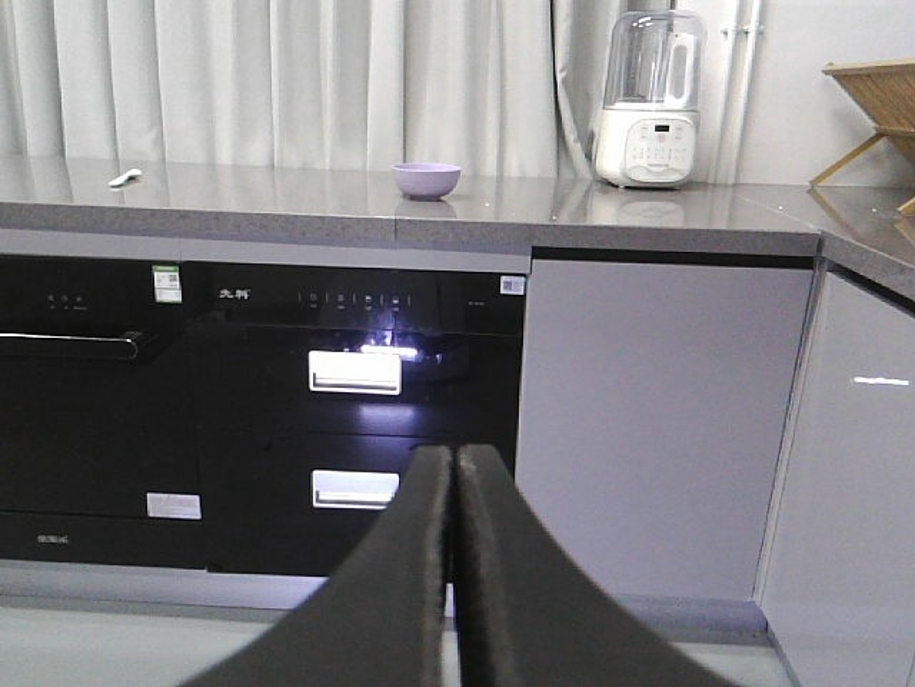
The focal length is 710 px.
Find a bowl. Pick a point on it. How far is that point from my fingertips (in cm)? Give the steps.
Where the fingertips would meet: pixel (456, 498), depth ~ 12.0 cm
Bowl: pixel (421, 179), depth ~ 129.6 cm
Ahead = object depth - fingertip depth = 129.6 - 12.0 = 117.6 cm
Right of the fingertips ~ -6.4 cm
Down from the fingertips ~ -28.9 cm
Distance = sqrt(ahead**2 + right**2 + down**2) = sqrt(117.6**2 + (-6.4)**2 + (-28.9)**2) = 121.3 cm
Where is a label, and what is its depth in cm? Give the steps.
Position in the image: (166, 279)
Opposite edges: (166, 265), (166, 302)
Apparent size = 302 - 265 = 37 px
Physical size ~ 6.5 cm
Depth = focal length * physical size / apparent size = 710 * 6.5 / 37 = 124.7 cm
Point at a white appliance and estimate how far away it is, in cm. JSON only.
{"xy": [649, 115], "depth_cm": 150.5}
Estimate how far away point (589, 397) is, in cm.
125.2
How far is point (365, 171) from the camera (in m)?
1.753
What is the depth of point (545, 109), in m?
1.705
